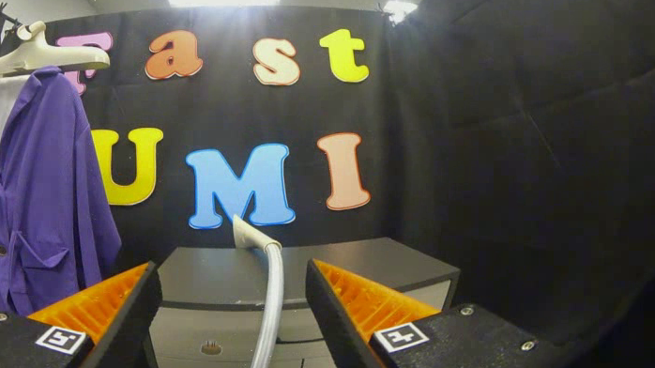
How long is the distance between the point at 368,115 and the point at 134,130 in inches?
32.67

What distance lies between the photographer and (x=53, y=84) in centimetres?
34.6

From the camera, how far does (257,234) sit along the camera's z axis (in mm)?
648

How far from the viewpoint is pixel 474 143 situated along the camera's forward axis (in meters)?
0.80

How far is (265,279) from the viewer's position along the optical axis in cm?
50.5

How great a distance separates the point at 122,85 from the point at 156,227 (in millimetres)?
629

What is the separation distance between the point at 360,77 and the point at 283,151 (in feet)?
1.38

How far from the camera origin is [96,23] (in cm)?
84.0

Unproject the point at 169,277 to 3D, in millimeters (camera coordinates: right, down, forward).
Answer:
(-264, 205, 478)

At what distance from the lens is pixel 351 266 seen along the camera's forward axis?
0.56 metres

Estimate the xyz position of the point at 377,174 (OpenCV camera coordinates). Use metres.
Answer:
(0.170, -0.033, 1.031)

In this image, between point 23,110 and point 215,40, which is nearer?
point 23,110

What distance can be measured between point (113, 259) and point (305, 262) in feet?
1.19

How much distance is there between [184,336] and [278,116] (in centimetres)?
83.6

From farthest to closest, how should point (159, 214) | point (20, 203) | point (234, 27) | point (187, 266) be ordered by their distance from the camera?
point (234, 27) → point (159, 214) → point (187, 266) → point (20, 203)

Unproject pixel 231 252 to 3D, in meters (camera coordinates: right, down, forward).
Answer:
(-0.209, 0.184, 0.669)

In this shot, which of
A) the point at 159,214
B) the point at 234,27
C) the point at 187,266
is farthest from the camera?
the point at 234,27

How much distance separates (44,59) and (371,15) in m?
1.16

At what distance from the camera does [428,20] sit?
0.88 meters

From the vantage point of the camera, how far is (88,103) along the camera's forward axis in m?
0.84

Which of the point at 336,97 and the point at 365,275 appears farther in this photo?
the point at 336,97

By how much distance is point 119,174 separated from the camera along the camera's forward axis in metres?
0.87
